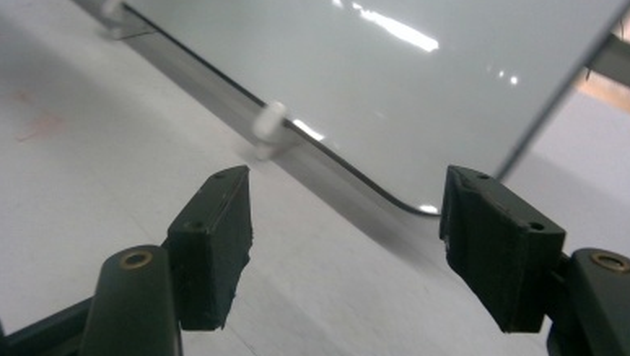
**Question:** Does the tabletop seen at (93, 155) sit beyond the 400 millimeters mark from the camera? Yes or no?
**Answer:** no

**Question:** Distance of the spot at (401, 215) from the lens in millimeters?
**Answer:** 203 millimeters

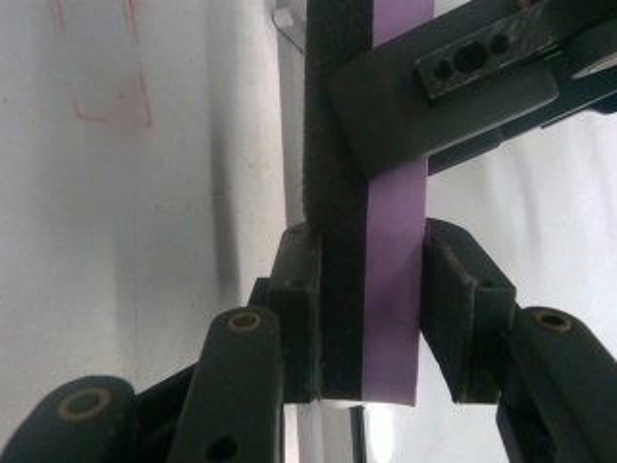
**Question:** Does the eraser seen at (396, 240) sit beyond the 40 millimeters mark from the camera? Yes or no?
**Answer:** yes

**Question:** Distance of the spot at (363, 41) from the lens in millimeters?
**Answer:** 85 millimeters

